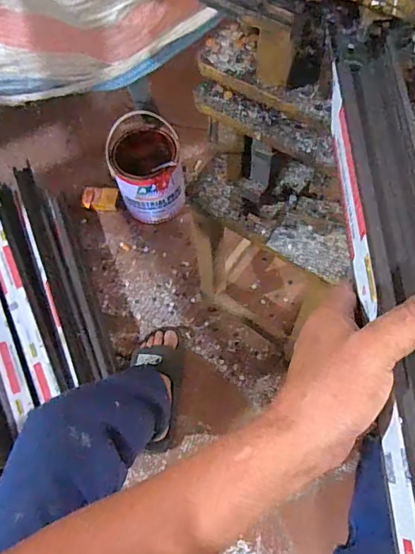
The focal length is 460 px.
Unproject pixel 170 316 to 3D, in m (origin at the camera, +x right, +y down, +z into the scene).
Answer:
(-0.089, 0.095, 1.090)

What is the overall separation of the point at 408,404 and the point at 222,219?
1.477ft

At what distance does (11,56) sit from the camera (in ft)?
3.654

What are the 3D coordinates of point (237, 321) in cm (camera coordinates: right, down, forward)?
(6.7, 10.1, 103.4)

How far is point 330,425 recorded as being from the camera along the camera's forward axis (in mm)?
262

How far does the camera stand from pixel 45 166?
127.9 centimetres

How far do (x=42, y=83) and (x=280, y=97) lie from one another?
86.6cm

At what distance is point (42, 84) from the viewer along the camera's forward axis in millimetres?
1152

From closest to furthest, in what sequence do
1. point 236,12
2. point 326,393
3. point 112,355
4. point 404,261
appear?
point 326,393 < point 404,261 < point 236,12 < point 112,355

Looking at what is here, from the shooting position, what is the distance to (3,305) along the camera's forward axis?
1017mm

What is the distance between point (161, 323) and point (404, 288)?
2.676 feet

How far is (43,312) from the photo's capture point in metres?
1.030

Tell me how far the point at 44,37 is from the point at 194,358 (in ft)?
2.646

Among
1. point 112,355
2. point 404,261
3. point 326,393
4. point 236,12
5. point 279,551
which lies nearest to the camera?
point 326,393

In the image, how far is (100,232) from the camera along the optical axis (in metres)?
1.197

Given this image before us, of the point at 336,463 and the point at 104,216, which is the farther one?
the point at 104,216

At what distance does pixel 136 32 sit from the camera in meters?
0.999

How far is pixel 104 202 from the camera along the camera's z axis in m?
1.228

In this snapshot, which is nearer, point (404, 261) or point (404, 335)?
point (404, 335)

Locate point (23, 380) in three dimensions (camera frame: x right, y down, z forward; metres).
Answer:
(-0.376, 0.212, 0.940)

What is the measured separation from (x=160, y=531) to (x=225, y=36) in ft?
1.700

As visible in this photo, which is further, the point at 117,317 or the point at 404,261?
the point at 117,317

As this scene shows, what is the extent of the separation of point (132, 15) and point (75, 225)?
1.654ft
